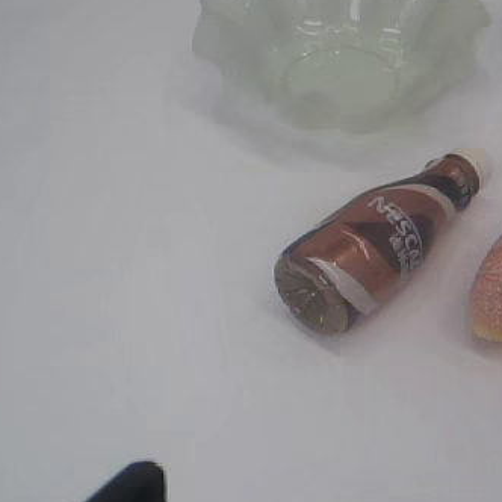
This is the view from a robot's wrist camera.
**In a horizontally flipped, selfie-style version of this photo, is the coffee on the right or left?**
Left

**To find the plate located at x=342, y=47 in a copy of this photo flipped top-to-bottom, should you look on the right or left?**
Right

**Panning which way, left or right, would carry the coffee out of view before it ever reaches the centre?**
Left

